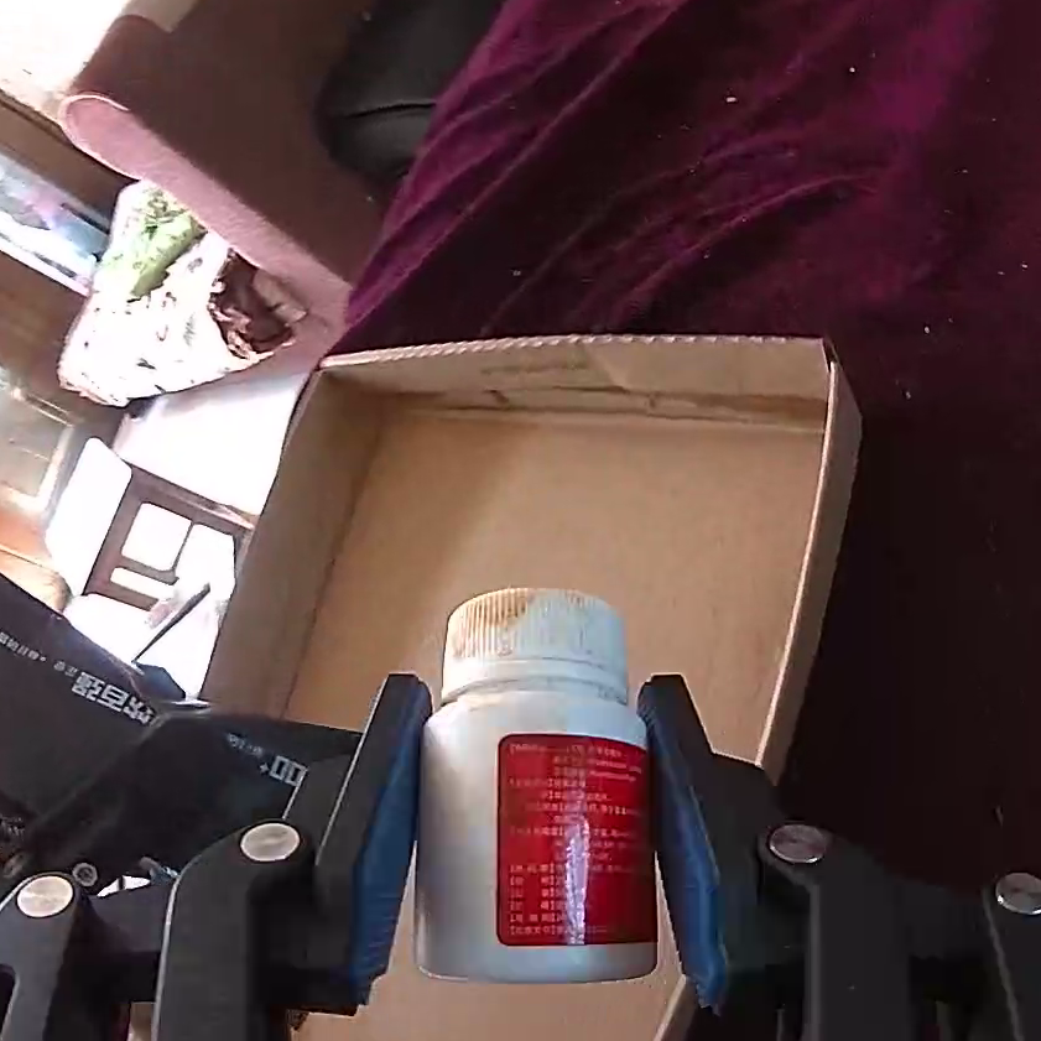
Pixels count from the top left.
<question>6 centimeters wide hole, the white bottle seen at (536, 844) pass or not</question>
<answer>yep</answer>
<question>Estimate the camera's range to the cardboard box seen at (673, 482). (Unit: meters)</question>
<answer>approx. 0.219 meters</answer>
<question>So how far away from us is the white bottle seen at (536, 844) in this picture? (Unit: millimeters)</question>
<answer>approx. 86 millimeters</answer>
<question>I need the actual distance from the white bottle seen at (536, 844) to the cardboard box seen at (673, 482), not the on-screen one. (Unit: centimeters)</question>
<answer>approx. 14.8 centimeters</answer>
